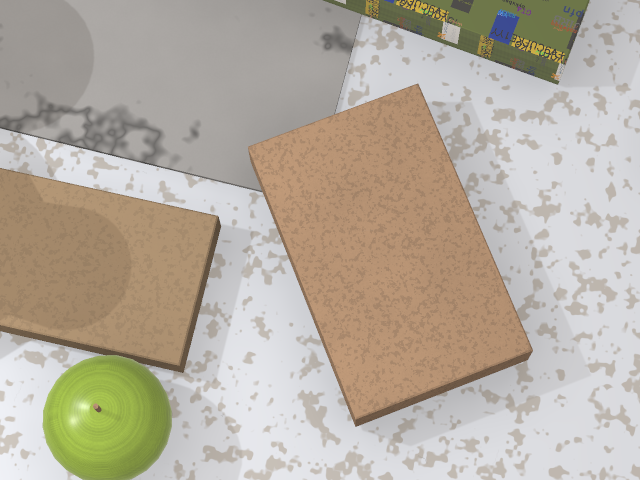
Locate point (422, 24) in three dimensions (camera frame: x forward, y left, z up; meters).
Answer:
(0.850, -0.054, 0.113)

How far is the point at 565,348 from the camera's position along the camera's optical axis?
0.823m

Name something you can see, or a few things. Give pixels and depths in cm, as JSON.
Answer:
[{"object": "box", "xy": [388, 254], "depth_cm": 80.7}]

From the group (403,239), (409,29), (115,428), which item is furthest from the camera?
(409,29)

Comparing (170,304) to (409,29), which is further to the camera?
(409,29)

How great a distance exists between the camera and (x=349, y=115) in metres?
0.827

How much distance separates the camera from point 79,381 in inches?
30.26

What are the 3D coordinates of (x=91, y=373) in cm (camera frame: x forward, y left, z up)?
(77.0, 10.8, -6.3)

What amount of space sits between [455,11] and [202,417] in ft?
0.802

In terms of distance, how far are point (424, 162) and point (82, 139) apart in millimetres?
181

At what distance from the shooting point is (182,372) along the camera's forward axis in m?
0.821

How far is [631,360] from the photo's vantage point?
0.821 m

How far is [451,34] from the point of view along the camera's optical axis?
84.7 centimetres

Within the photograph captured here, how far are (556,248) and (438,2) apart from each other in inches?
5.53

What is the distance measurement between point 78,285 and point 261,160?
0.365 ft

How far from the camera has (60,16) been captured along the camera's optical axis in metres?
0.872

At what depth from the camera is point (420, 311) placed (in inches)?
31.47

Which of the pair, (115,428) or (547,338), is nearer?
(115,428)
